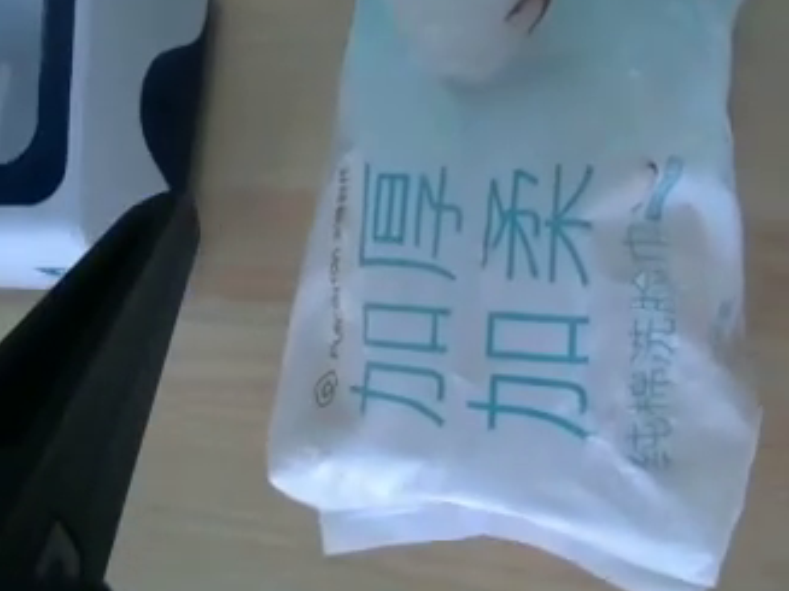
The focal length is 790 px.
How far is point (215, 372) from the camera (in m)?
0.25
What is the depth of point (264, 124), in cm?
26.3
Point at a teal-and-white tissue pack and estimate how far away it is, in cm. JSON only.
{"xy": [517, 401], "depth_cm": 16.0}
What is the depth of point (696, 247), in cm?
16.2
